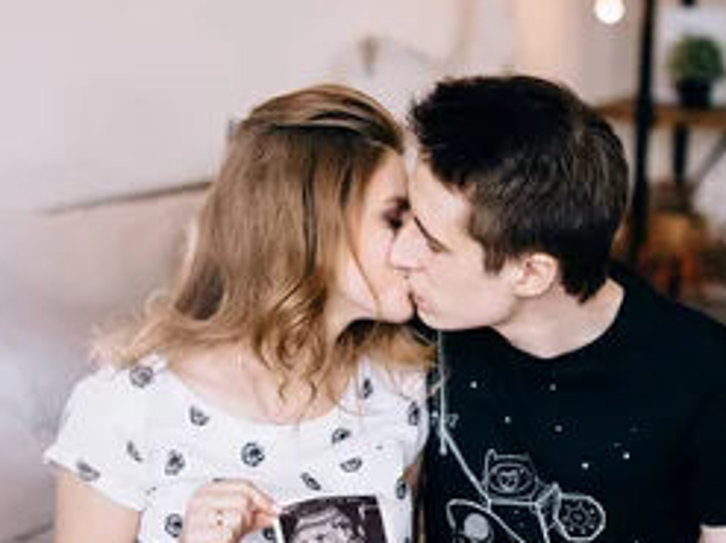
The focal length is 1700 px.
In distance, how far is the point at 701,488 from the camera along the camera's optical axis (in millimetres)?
1568

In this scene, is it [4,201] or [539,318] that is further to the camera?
[4,201]

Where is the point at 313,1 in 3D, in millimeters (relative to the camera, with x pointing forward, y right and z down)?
(3838, -112, -608)

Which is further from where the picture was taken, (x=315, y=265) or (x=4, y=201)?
(x=4, y=201)

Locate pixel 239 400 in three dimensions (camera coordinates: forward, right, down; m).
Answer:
(1.59, -0.12, 0.12)

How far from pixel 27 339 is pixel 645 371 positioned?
1.32 metres

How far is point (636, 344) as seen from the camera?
1610 mm

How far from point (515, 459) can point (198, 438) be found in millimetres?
308

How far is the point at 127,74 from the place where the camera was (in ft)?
11.0

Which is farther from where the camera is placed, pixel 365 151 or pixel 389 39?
pixel 389 39

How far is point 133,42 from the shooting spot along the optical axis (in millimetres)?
3369

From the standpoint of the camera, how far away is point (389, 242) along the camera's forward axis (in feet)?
5.24

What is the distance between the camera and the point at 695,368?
1.59 m

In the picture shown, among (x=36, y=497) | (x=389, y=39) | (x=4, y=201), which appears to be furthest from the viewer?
(x=389, y=39)

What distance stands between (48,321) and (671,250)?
7.94ft

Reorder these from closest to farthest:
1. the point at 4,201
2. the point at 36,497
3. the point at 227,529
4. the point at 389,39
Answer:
the point at 227,529 → the point at 36,497 → the point at 4,201 → the point at 389,39

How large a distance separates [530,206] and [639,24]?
3.69 metres

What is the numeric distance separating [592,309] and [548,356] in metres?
0.06

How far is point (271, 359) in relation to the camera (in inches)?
62.4

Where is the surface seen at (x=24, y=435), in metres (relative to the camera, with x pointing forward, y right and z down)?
(2.50, -0.50, 0.24)

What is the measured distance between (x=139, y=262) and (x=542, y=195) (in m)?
1.50

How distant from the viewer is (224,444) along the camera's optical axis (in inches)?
61.7

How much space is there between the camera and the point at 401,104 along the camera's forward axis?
3.96 metres
